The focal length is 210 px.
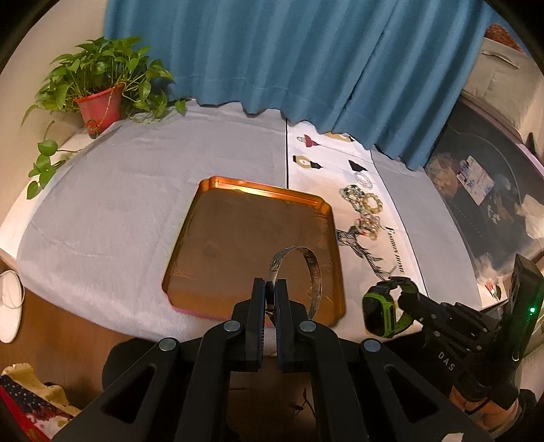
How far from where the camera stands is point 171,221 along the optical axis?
12.33 inches

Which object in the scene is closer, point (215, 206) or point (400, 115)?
point (215, 206)

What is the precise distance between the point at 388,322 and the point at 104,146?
65.8 cm

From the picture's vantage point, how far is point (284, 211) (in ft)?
1.269

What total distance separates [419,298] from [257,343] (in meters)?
0.190

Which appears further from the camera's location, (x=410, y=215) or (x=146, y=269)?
(x=410, y=215)

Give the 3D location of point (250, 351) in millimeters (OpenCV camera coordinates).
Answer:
(-7, 43, 65)

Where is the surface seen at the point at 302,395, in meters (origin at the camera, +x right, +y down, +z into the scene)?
(0.039, 0.205, 0.199)

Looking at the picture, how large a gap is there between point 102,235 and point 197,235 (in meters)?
0.169

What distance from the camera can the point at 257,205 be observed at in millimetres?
381

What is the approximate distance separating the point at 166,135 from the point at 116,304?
1.416ft

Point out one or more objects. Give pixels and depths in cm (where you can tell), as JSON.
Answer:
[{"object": "bangle", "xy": [315, 269]}, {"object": "orange tray", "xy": [238, 218], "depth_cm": 35.2}]

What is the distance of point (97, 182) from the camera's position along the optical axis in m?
0.314

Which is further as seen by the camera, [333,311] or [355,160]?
[355,160]

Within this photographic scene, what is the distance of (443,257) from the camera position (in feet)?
1.446

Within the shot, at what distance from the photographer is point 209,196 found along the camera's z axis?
1.205 ft

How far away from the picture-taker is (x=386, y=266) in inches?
14.37

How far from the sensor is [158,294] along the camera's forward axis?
23.9cm
